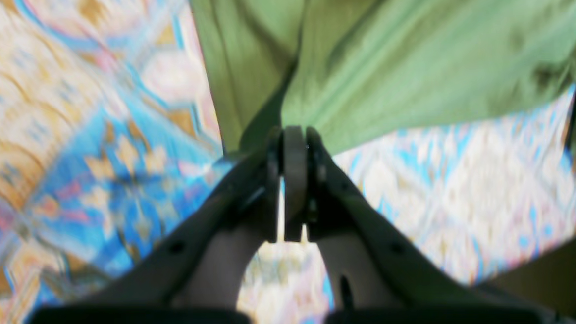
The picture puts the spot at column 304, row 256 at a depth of 215 millimeters.
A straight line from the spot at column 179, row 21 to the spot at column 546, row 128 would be 370 millimeters long.
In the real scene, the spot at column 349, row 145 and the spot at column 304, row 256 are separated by 95 millimeters, point to point.
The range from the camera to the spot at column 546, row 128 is 283 millimeters.
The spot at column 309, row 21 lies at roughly 198 millimeters from the camera.
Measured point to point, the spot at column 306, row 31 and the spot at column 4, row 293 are 260 millimeters apart.
